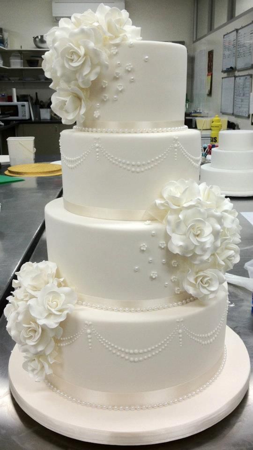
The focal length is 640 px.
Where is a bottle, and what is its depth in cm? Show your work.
Location: (215, 129)
Edges: (213, 143), (217, 115)
Size in the image = sqrt((217 - 213)^2 + (143 - 115)^2) = 28 px
Real size ≈ 19.8 cm
Depth = focal length * real size / size in the image = 640 * 19.8 / 28 = 452.6 cm
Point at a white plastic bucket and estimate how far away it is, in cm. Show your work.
Location: (21, 150)
Edges: (20, 163), (22, 136)
Size in the image = sqrt((22 - 20)^2 + (163 - 136)^2) = 27 px
Real size ≈ 16.3 cm
Depth = focal length * real size / size in the image = 640 * 16.3 / 27 = 386.4 cm
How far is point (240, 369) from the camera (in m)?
1.92
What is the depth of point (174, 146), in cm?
182.2
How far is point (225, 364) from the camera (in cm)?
193.9
